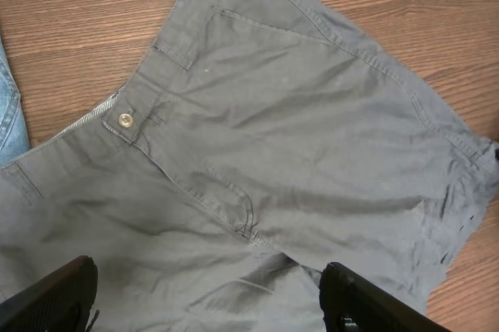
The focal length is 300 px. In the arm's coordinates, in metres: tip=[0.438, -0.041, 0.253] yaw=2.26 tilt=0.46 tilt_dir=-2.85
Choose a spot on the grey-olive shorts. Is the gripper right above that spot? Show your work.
Grey-olive shorts: pixel (274, 160)
Spot straight below the gripper: (166, 188)
Gap right in the picture ≈ 0.132 m
Gap up in the picture ≈ 0.035 m
Picture right, in the arm's axes = (cos(yaw), sin(yaw)) = (cos(2.26), sin(2.26)) = (-0.636, 0.772)
Picture up, in the arm's axes = (-sin(yaw), cos(yaw)) = (-0.772, -0.636)
Move = gap right * picture right + gap up * picture up = 0.132 * (-0.636, 0.772) + 0.035 * (-0.772, -0.636) = (-0.111, 0.080) m
Target = tip + move = (0.438, -0.041) + (-0.111, 0.080) = (0.327, 0.039) m
Length of the move = sqrt((-0.111)^2 + 0.080^2) = 0.137 m
Lined up (within 0.02 m)? 0.137 >= 0.02, so no
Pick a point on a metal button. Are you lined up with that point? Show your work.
Metal button: pixel (127, 120)
Spot straight below the gripper: (166, 188)
Gap right in the picture ≈ -0.045 m
Gap up in the picture ≈ 0.077 m
Picture right, in the arm's axes = (cos(yaw), sin(yaw)) = (cos(2.26), sin(2.26)) = (-0.636, 0.772)
Picture up, in the arm's axes = (-sin(yaw), cos(yaw)) = (-0.772, -0.636)
Move = gap right * picture right + gap up * picture up = -0.045 * (-0.636, 0.772) + 0.077 * (-0.772, -0.636) = (-0.031, -0.084) m
Target = tip + move = (0.438, -0.041) + (-0.031, -0.084) = (0.407, -0.125) m
Length of the move = sqrt((-0.031)^2 + (-0.084)^2) = 0.090 m
Lined up (within 0.02 m)? 0.090 >= 0.02, so no
